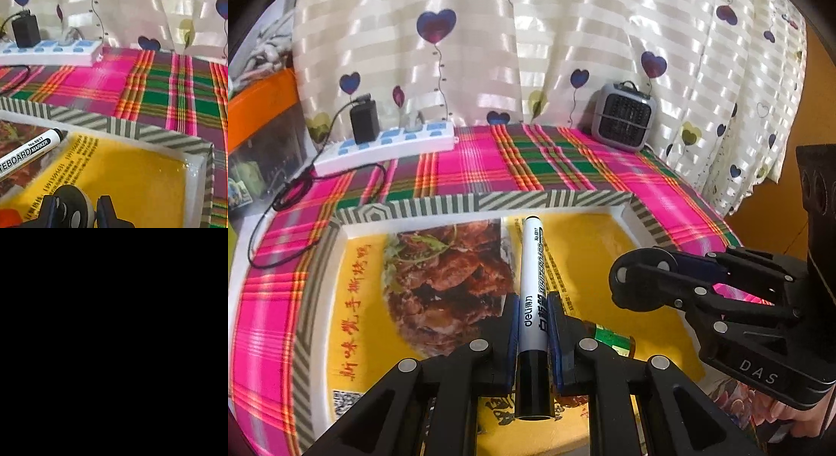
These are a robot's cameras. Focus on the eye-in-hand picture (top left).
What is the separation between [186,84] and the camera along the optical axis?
354mm

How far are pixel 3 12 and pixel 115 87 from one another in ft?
1.193

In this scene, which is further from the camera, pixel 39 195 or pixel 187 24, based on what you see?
pixel 187 24

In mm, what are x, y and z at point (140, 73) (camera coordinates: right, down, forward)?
(46, -69, 381)

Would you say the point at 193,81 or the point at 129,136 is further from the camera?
the point at 193,81

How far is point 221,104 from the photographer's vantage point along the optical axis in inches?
12.22

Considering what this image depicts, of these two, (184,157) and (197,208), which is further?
(184,157)

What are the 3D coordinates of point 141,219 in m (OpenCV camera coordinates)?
(0.024, 0.083, 0.170)

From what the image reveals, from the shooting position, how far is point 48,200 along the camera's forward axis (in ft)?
0.341

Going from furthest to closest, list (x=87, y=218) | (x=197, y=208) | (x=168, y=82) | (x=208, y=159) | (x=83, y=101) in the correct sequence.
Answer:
(x=168, y=82), (x=83, y=101), (x=208, y=159), (x=197, y=208), (x=87, y=218)

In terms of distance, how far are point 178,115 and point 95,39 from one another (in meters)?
0.276

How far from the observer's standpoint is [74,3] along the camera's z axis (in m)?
0.437

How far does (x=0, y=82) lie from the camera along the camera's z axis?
0.378m

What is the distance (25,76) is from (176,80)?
259 mm

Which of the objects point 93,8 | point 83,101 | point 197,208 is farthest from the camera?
point 93,8

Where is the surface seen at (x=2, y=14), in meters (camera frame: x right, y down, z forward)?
(-0.259, -0.256, 0.478)

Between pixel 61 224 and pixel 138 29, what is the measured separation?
0.411 m

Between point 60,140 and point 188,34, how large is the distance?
34.6 cm

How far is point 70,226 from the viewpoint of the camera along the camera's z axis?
4.00 inches

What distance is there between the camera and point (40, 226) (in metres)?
0.083

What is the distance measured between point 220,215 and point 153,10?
1.175 ft

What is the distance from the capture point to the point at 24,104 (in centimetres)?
25.4

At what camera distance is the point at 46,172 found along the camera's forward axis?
0.204 m
